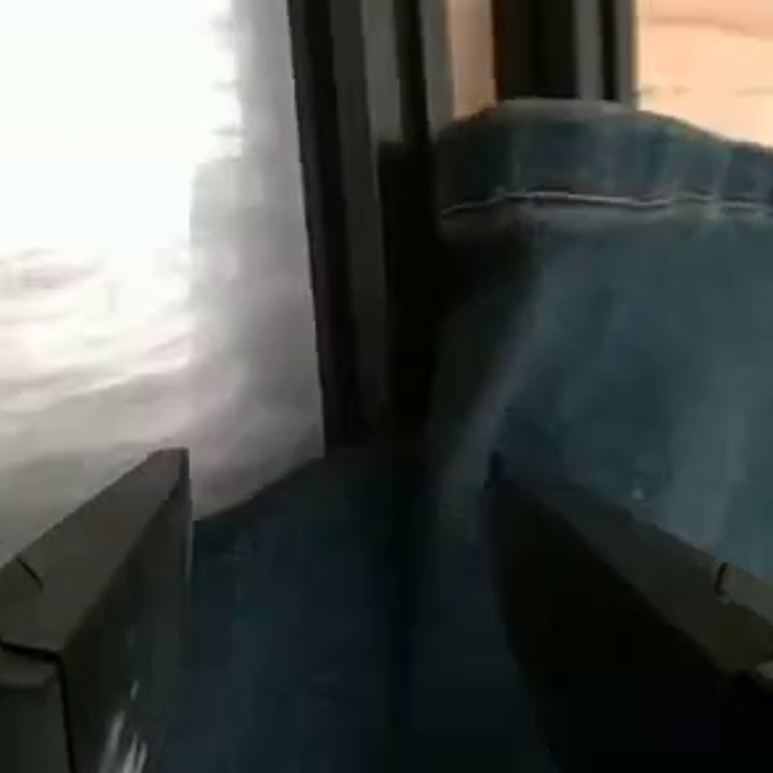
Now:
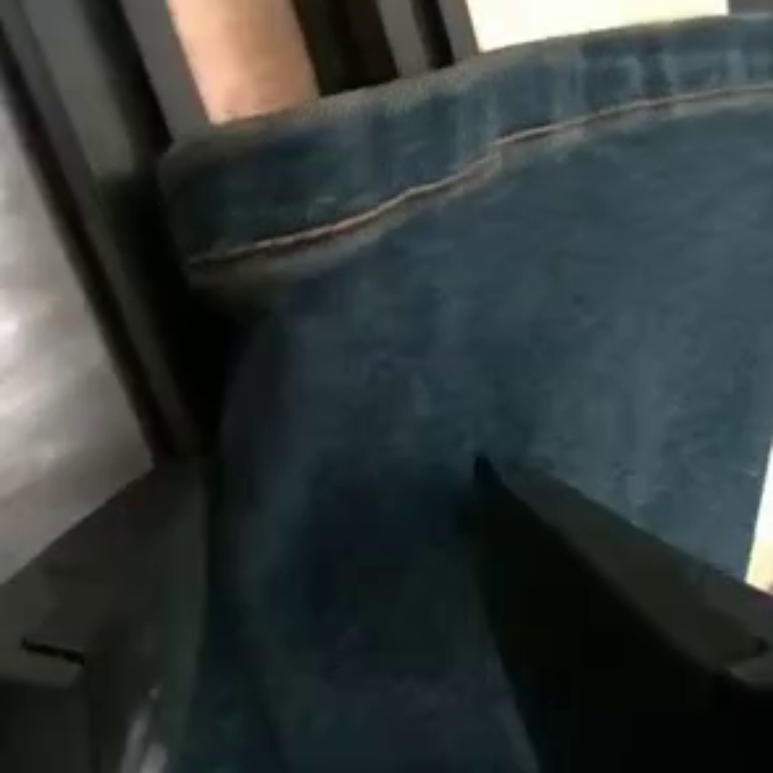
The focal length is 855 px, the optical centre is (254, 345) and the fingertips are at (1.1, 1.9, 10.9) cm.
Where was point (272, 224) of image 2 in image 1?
[540, 180]
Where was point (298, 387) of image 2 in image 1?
[510, 331]
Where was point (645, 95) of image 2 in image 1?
[767, 202]
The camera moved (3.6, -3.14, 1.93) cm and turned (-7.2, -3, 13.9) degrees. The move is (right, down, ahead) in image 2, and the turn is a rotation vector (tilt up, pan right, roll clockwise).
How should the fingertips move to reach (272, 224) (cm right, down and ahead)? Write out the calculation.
In image 1: (540, 180)
Lens distortion: small
With the camera's turn undone = (540, 180) rotated by (7.2, 3, -13.9) degrees = (538, -12)
Disparity in x = 538 - 272 = 266 px
Pixels from centre = 538 - 254 = 284 px
Depth = (focal length × move right - pixels from centre × move ahead) / disparity = (855 × 3.6 - 284 × 1.93) / 266 = (3078 - 548.12) / 266 = 2529.88 / 266 = 9.5 cm
Right of the camera = (x - centre x) × depth / focal length = (272 - 254) × 9.5 / 855 = 0.2 cm
Down from the camera = (y - centre y) × depth / focal length = (224 - 345) × 9.5 / 855 = -1.3 cm
From the fingertips = (right, down, depth) - fingertips = (0.2, -1.3, 9.5) - (1.1, 1.9, 10.9) = (-0.9, -3.2, -1.4) cm
Between the fingers? no
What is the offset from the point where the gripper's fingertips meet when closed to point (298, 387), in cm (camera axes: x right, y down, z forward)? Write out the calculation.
In image 1: (510, 331)
Lens distortion: small
With the camera's turn undone = (510, 331) rotated by (7.2, 3, -13.9) degrees = (539, 154)
Disparity in x = 539 - 298 = 241 px
Pixels from centre = 539 - 254 = 285 px
Depth = (focal length × move right - pixels from centre × move ahead) / disparity = (855 × 3.6 - 285 × 1.93) / 241 = (3078 - 550.05) / 241 = 2527.95 / 241 = 10.5 cm
Right of the camera = (x - centre x) × depth / focal length = (298 - 254) × 10.5 / 855 = 0.5 cm
Down from the camera = (y - centre y) × depth / focal length = (387 - 345) × 10.5 / 855 = 0.5 cm
From the fingertips = (right, down, depth) - fingertips = (0.5, 0.5, 10.5) - (1.1, 1.9, 10.9) = (-0.6, -1.4, -0.4) cm
Between the fingers? maybe
